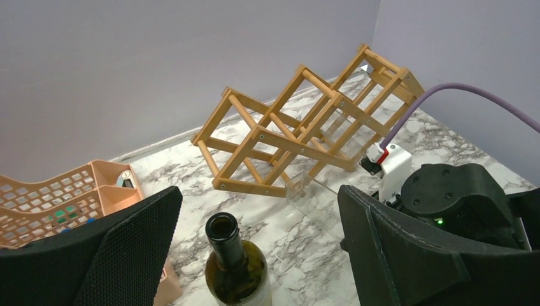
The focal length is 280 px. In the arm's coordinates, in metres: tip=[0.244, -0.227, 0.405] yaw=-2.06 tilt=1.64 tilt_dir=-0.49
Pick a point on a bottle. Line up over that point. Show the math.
Bottle: pixel (237, 267)
Going straight down, the gripper lands: below the picture
Error right in the picture ≈ -0.033 m
Error up in the picture ≈ 0.028 m
Picture right, in the arm's axes = (cos(yaw), sin(yaw)) = (cos(-2.06), sin(-2.06)) = (-0.470, -0.883)
Picture up, in the arm's axes = (-sin(yaw), cos(yaw)) = (0.883, -0.470)
Move = error right × picture right + error up × picture up = -0.033 × (-0.470, -0.883) + 0.028 × (0.883, -0.470) = (0.040, 0.016) m
Goal = tip + move = (0.244, -0.227) + (0.040, 0.016) = (0.284, -0.211) m
Length of the move = √(0.040² + 0.016²) = 0.043 m
Already lined up (within 0.02 m)? 0.043 ≥ 0.02, so no
